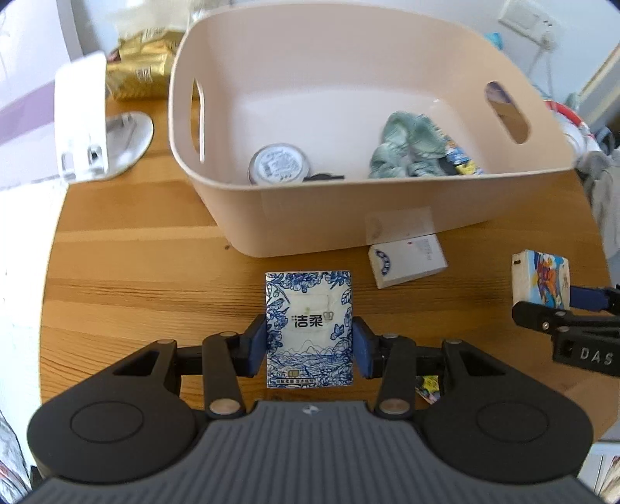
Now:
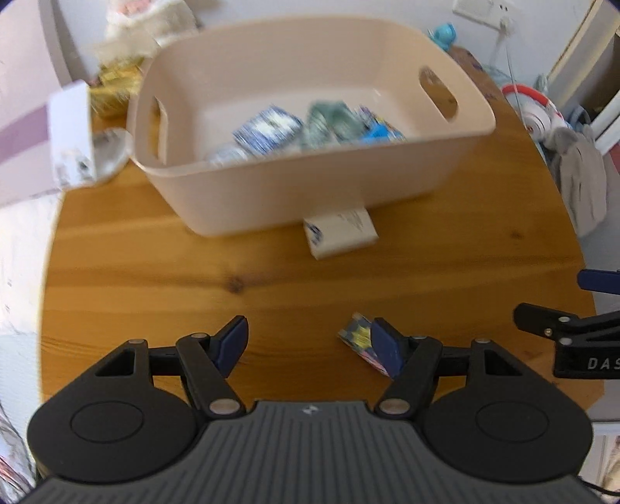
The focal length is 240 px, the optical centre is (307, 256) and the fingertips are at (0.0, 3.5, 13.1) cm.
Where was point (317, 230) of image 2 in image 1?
[386, 257]
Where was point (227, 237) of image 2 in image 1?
[277, 258]
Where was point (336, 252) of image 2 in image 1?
[402, 281]
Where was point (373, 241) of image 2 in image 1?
[442, 270]
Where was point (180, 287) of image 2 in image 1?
[213, 315]
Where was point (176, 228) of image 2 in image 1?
[211, 242]
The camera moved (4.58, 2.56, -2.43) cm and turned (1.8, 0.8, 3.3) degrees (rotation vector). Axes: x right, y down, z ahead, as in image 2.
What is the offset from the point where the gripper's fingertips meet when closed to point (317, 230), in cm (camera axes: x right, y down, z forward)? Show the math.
In image 1: (386, 257)
Lens distortion: small
Corrected for the turn = (386, 257) rotated by (-1.8, -0.8, -3.3) degrees = (382, 260)
Disparity in x = 382 - 317 = 65 px
Pixels from centre = 382 - 307 = 75 px
Depth = (focal length × move right - pixels from centre × move ahead) / disparity = (240 × 4.58 - 75 × (-2.43)) / 65 = (1099.2 - (-182.25)) / 65 = 1281.45 / 65 = 19.7 cm
Right of the camera = (x - centre x) × depth / focal length = (317 - 307) × 19.7 / 240 = 0.8 cm
Down from the camera = (y - centre y) × depth / focal length = (230 - 256) × 19.7 / 240 = -2.1 cm
From the fingertips = (right, down, depth) - fingertips = (0.8, -2.1, 19.7) - (0.0, 3.5, 13.1) = (0.8, -5.6, 6.6) cm
Between the fingers? no
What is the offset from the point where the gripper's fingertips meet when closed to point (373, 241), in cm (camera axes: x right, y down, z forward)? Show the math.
In image 1: (442, 270)
Lens distortion: too large to triangulate
Depth by eye ≈ 19.6 cm
Right of the camera = (x - centre x) × depth / focal length = (373 - 307) × 19.6 / 240 = 5.4 cm
Down from the camera = (y - centre y) × depth / focal length = (241 - 256) × 19.6 / 240 = -1.2 cm
From the fingertips = (right, down, depth) - fingertips = (5.4, -1.2, 19.6) - (0.0, 3.5, 13.1) = (5.4, -4.7, 6.5) cm
Between the fingers? no
